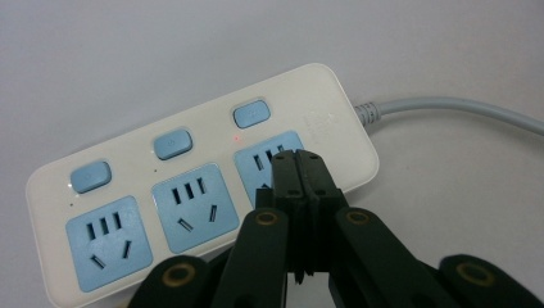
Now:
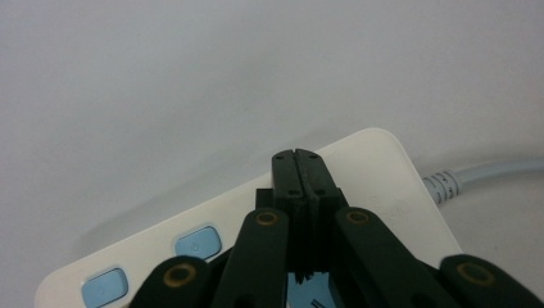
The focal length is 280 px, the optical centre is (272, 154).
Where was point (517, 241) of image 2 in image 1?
[423, 163]
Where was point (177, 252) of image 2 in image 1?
[156, 148]
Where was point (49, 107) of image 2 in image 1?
[41, 46]
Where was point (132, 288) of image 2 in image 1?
[115, 177]
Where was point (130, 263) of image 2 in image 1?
[114, 157]
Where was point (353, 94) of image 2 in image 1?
[306, 51]
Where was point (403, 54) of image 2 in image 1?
[346, 24]
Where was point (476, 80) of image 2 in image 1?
[399, 47]
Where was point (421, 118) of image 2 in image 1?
[357, 72]
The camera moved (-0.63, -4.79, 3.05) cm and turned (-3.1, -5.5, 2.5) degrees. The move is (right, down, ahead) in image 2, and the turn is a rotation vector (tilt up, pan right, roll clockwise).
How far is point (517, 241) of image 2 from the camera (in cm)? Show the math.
Match in image 1: (423, 163)
Lens distortion: small
Corrected for the turn = (423, 163) rotated by (3.1, 5.5, -2.5) degrees = (460, 140)
Shift in y = 140 - 241 = -101 px
Pixels from centre = 140 - 154 = -14 px
Depth = (focal length × move down - pixels from centre × move ahead) / shift = (280 × (-4.79) - (-14) × 3.05) / (-101) = (-1341.2 - (-42.7)) / (-101) = -1298.5 / (-101) = 12.9 cm
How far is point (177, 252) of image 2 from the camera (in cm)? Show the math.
Match in image 1: (156, 148)
Lens distortion: small
Corrected for the turn = (156, 148) rotated by (3.1, 5.5, -2.5) degrees = (186, 138)
Shift in y = 138 - 252 = -114 px
Pixels from centre = 138 - 154 = -16 px
Depth = (focal length × move down - pixels from centre × move ahead) / shift = (280 × (-4.79) - (-16) × 3.05) / (-114) = (-1341.2 - (-48.8)) / (-114) = -1292.4 / (-114) = 11.3 cm
